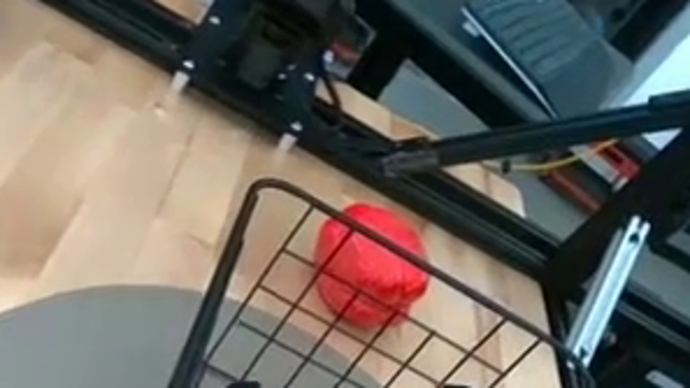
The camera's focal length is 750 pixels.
Which object lies further away from the lens, the surface at (36, 263) or the surface at (496, 12)?
=> The surface at (496, 12).
nearer the camera? the surface at (670, 12) or the surface at (170, 333)
=> The surface at (170, 333).
Find the distance between the surface at (391, 168) and the surface at (579, 56). Measure in centimetres.
=> ~59.4 centimeters.
